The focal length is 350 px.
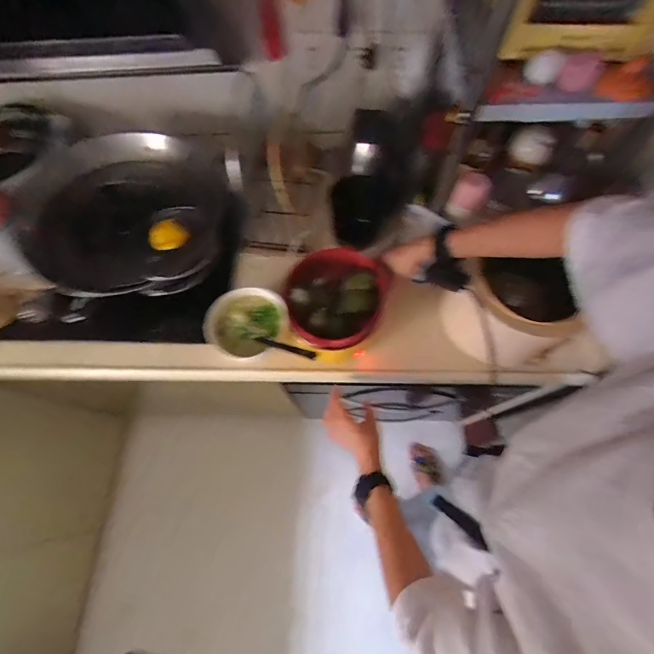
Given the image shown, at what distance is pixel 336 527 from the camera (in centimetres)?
119.7

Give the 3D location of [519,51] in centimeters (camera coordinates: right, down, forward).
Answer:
(25.9, -37.1, 47.1)

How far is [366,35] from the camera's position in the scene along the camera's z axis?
59.3 cm

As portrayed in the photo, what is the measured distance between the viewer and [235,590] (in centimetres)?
118.5

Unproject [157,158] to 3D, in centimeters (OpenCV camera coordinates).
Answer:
(-33.8, -33.6, 69.7)

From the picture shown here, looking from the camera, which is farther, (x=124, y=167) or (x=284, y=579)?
(x=284, y=579)

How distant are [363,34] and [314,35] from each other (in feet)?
0.34

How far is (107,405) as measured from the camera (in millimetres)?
1196

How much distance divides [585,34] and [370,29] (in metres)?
0.33

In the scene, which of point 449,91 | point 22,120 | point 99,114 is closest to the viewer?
point 449,91

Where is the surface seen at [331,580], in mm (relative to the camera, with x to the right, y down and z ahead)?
(14, 852, 1175)

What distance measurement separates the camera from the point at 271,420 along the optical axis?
1.24 meters

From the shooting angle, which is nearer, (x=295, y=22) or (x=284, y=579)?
(x=295, y=22)

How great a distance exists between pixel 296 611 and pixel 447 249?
127.7cm

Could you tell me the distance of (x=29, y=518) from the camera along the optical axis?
1050 mm

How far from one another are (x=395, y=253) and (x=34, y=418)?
1.11 m

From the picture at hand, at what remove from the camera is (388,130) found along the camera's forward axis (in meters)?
0.68

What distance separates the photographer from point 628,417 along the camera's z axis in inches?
10.54

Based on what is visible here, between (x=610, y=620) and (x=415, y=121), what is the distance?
2.326 feet

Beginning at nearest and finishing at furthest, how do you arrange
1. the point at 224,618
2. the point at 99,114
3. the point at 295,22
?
the point at 295,22
the point at 99,114
the point at 224,618

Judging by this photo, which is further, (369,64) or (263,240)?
(263,240)

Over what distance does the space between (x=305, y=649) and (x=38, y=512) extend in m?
0.95

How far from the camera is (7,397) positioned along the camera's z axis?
93.3 cm
